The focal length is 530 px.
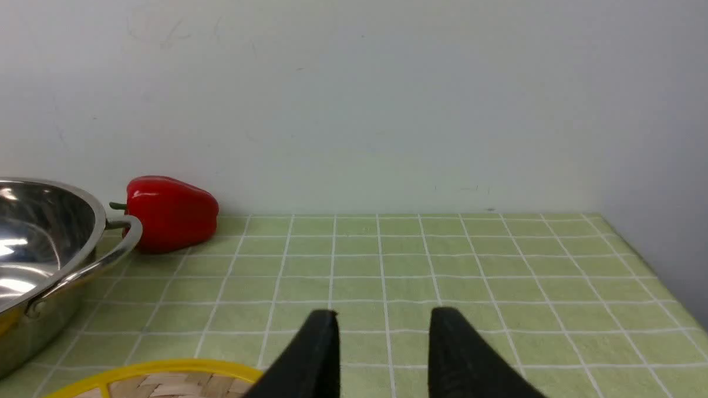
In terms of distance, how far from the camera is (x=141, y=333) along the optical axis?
0.437 meters

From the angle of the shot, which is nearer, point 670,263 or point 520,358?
point 520,358

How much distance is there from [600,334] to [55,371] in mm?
422

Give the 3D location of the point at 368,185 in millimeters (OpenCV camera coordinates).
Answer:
(17, -15, 615)

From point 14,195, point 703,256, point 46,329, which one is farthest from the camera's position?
point 703,256

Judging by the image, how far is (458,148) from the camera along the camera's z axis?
59.4 centimetres

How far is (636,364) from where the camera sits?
15.71 inches

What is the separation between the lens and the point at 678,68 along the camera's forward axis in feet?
1.803

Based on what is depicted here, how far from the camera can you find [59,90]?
0.562 meters

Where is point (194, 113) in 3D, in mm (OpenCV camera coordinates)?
(-169, -91, 575)

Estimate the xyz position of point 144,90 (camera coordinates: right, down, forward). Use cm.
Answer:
(-21.7, -11.3, 56.3)

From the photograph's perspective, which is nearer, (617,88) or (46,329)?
(46,329)

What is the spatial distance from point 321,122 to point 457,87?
0.149m

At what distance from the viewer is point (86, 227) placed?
1.557 feet

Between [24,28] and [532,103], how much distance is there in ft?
1.702

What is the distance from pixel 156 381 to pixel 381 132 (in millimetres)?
340

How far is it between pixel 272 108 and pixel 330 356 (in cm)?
50.0

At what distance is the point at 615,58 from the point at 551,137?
0.100m

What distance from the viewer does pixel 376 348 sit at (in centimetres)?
41.5

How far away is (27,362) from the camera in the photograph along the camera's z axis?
1.322 feet

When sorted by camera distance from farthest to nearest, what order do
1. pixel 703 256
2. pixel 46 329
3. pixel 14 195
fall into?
pixel 703 256, pixel 14 195, pixel 46 329

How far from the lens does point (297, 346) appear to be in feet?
0.317
